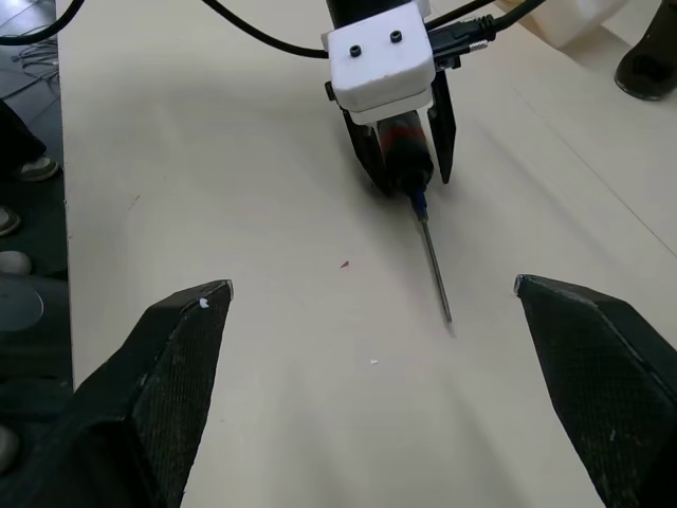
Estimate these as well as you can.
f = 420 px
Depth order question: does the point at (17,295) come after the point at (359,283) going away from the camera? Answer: yes
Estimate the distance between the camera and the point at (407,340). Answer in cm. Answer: roughly 24.3 cm
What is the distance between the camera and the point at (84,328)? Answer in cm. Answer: roughly 23.6 cm
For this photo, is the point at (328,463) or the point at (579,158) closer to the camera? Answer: the point at (328,463)
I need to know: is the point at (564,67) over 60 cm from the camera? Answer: no
